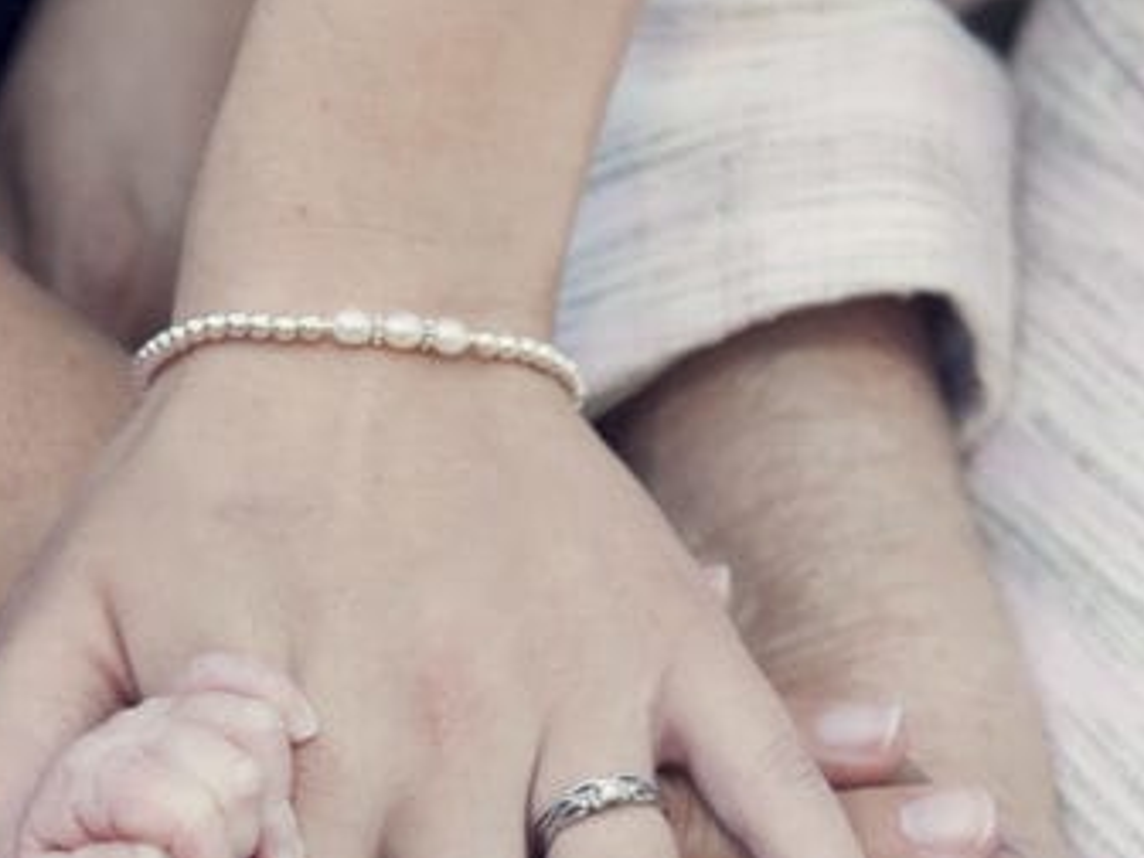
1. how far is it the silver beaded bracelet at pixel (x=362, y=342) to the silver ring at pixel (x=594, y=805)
~0.080 meters
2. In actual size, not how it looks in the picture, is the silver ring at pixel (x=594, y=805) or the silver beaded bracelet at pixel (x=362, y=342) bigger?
the silver beaded bracelet
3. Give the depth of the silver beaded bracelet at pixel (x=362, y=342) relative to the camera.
~0.524 meters
